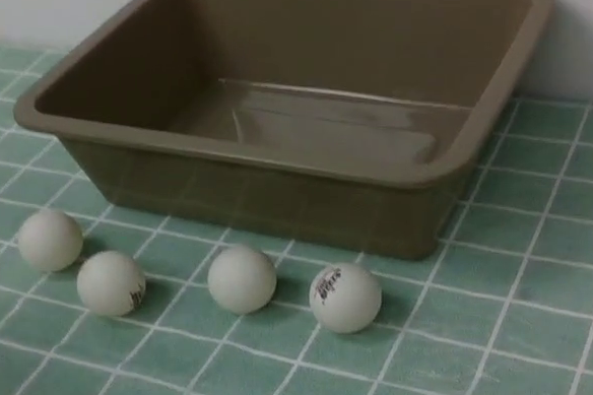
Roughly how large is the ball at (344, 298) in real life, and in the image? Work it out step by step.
Actual span ≈ 4.0 cm
Edges: (309, 298), (381, 298)
Span in the image = 381 - 309 = 72 px
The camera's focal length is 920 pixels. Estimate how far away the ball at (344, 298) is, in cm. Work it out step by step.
Depth = focal length × actual span / span in the image = 920 × 4.0 / 72 = 51.1 cm
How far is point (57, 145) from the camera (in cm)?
75.3
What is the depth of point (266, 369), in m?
0.517
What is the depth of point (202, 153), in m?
0.534
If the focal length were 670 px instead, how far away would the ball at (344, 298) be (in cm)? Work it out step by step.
Depth = focal length × actual span / span in the image = 670 × 4.0 / 72 = 37.2 cm
